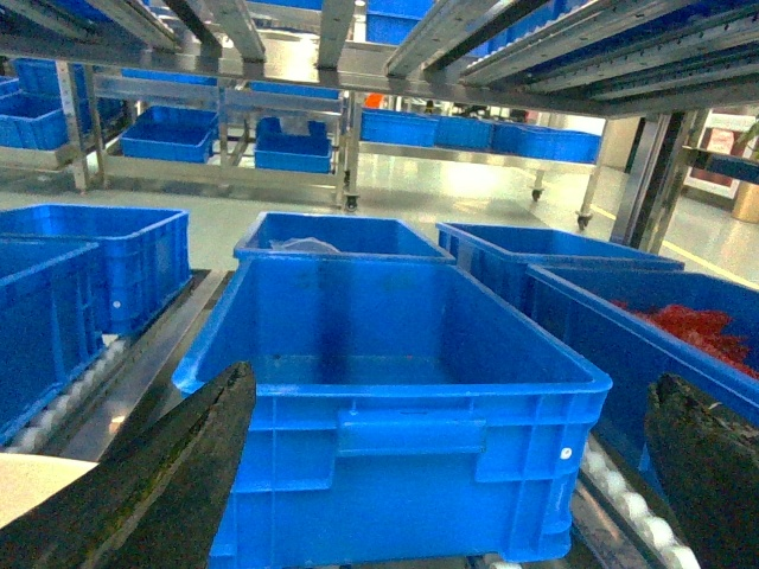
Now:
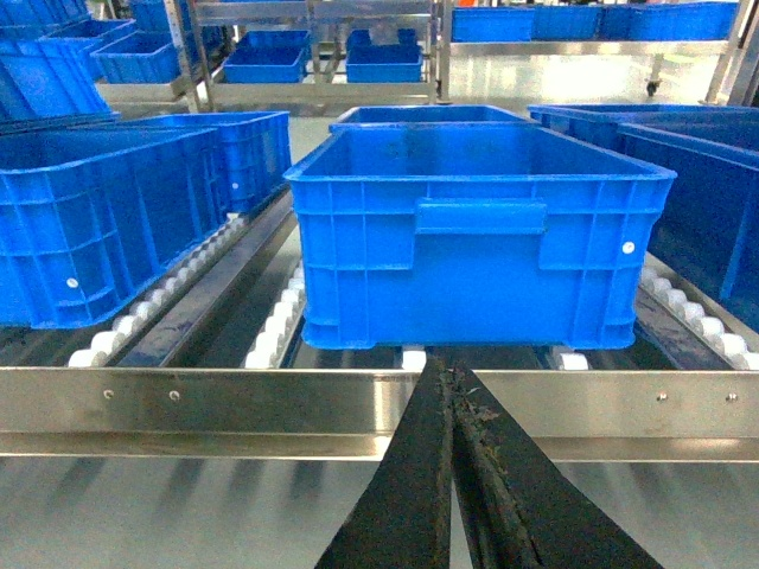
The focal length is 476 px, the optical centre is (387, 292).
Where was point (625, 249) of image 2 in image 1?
[563, 455]
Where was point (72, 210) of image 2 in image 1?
out of view
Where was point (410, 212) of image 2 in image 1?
[332, 428]
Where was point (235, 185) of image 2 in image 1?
[117, 304]
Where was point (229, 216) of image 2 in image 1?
[105, 340]
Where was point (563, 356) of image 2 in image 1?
[497, 565]
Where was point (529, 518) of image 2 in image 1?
on the gripper
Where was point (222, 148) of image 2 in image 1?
[104, 263]
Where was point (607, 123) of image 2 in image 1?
[517, 263]
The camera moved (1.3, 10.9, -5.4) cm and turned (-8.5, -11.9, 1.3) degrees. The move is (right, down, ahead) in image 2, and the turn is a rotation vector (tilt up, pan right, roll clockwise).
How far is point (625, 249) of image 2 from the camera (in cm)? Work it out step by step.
Same point in image 1: (563, 455)
Lens distortion: small
Without the rotation = (563, 455) rotated by (8.5, 11.9, -1.3) degrees = (680, 387)
Disparity in y = 387 - 249 = 138 px
Pixels from centre = 387 - 292 = 95 px
Depth = (focal length * move down - pixels from centre * move ahead) / disparity = (476 * 10.9 - 95 * (-5.4)) / 138 = (5188.4 - (-513)) / 138 = 5701.4 / 138 = 41.3 cm
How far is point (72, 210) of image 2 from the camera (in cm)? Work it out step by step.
Same point in image 1: out of view, so can't triangulate
Estimated depth ~ 45.9 cm
